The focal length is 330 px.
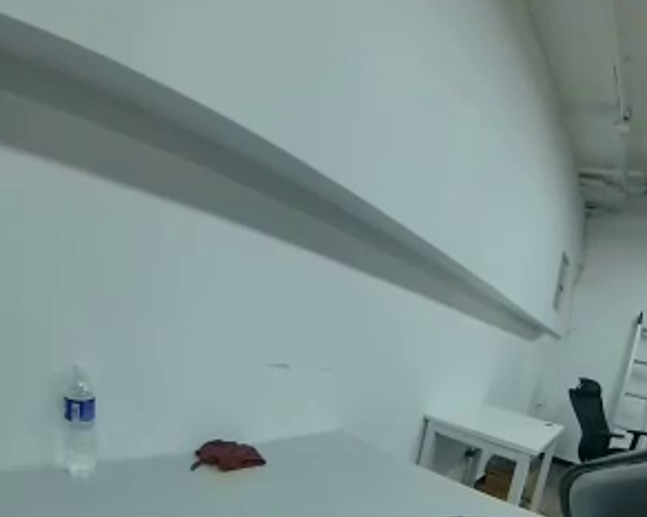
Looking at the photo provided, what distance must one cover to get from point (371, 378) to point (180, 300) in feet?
2.127

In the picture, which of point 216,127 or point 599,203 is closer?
point 216,127

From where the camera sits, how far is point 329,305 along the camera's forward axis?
3.127ft

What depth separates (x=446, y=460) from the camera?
1.414 m

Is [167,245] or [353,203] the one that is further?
[353,203]

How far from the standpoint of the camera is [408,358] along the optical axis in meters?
1.199

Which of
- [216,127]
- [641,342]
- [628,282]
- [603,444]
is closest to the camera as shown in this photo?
[216,127]

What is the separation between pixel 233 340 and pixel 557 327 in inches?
104.23

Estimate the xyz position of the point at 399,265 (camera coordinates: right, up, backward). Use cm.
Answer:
(25.1, -1.7, -113.2)

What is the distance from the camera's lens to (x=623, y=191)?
2291 millimetres

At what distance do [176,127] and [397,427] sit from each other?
3.791 feet

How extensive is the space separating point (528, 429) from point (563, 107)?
212.6cm

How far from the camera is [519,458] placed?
952mm

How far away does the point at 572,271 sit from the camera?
2591mm

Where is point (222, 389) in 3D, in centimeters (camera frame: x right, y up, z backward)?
(-24.3, -28.2, -75.8)

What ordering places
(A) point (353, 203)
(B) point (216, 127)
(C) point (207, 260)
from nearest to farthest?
(B) point (216, 127) → (C) point (207, 260) → (A) point (353, 203)

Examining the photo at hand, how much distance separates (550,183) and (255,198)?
6.124 ft

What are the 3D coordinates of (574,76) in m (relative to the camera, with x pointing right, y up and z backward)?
(1.360, 1.227, -1.645)

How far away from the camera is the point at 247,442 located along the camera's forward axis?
78.7 cm

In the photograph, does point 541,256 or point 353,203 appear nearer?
point 353,203

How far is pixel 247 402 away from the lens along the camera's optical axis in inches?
31.28

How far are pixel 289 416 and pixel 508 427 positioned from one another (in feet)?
3.545

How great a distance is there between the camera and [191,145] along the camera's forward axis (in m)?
0.696
